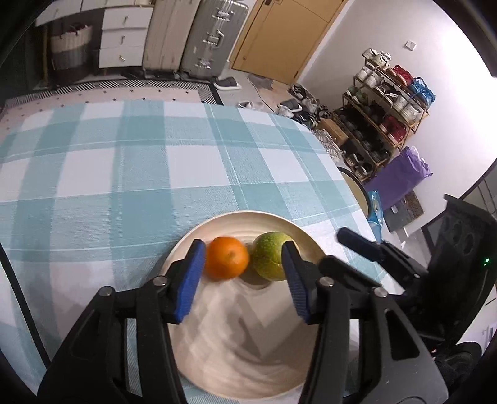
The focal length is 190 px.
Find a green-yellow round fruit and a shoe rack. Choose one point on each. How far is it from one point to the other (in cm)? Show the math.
Green-yellow round fruit: at (269, 255), depth ≈ 16.1 cm
Shoe rack: at (382, 112), depth ≈ 113.8 cm
Gap in the image plane ≈ 131.4 cm
Depth gap = 113.8 − 16.1 = 97.7 cm
Distance = √(gap in the image plane² + depth gap²) = √(131.4² + 97.7²) = 163.7 cm
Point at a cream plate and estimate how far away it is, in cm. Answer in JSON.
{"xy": [217, 342], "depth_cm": 13.3}
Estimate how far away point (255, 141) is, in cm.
32.2
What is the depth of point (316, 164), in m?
0.362
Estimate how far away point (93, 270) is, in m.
0.126
